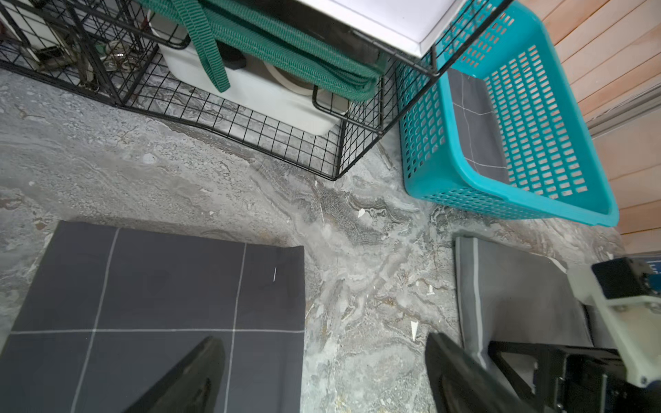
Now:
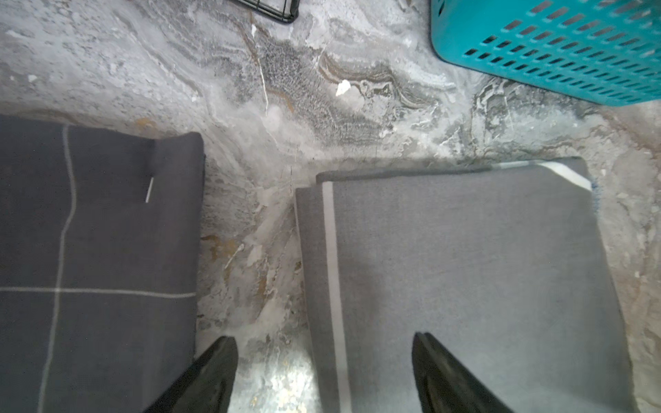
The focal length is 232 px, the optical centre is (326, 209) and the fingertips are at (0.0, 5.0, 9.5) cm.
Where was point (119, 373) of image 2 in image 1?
[266, 377]
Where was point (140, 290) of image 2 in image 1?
[277, 329]
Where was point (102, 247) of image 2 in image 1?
[255, 306]
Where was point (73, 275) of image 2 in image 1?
[241, 322]
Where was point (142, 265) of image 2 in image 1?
[278, 315]
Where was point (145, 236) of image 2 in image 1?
[276, 300]
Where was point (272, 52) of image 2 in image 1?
[325, 194]
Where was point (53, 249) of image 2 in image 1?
[232, 307]
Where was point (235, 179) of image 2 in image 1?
[309, 266]
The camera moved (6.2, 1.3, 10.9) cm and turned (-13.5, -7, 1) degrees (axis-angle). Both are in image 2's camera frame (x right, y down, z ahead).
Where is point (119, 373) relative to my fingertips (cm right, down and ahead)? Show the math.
Same point in image 1: (266, 377)
Lens distortion: small
Corrected for the turn = (266, 377) rotated by (13.5, 7, -1) degrees = (303, 303)
Shift in x = 303 - 119 = 184 px
Pixels from centre = 303 - 326 = -23 px
Depth = (focal length · move right - pixels from centre · move ahead) / shift = (232 · 6.2 - (-23) · 10.9) / 184 = (1438.4 - (-250.7)) / 184 = 1689.1 / 184 = 9.2 cm
Right of the camera ≈ -8.2 cm
Down from the camera ≈ 6.1 cm
Offset = (right, down, depth) - fingertips = (-8.2, 6.1, 9.2) - (0.0, 5.0, 9.5) = (-8.2, 1.1, -0.3) cm
Between the fingers? no
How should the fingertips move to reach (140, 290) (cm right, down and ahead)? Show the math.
Same point in image 1: (277, 329)
Lens distortion: small
Corrected for the turn = (277, 329) rotated by (13.5, 7, -1) degrees = (310, 265)
Shift in x = 310 - 140 = 170 px
Pixels from centre = 310 - 326 = -16 px
Depth = (focal length · move right - pixels from centre · move ahead) / shift = (232 · 6.2 - (-16) · 10.9) / 170 = (1438.4 - (-174.4)) / 170 = 1612.8 / 170 = 9.5 cm
Right of the camera ≈ -7.6 cm
Down from the camera ≈ 3.1 cm
Offset = (right, down, depth) - fingertips = (-7.6, 3.1, 9.5) - (0.0, 5.0, 9.5) = (-7.6, -1.9, 0.0) cm
Between the fingers? no
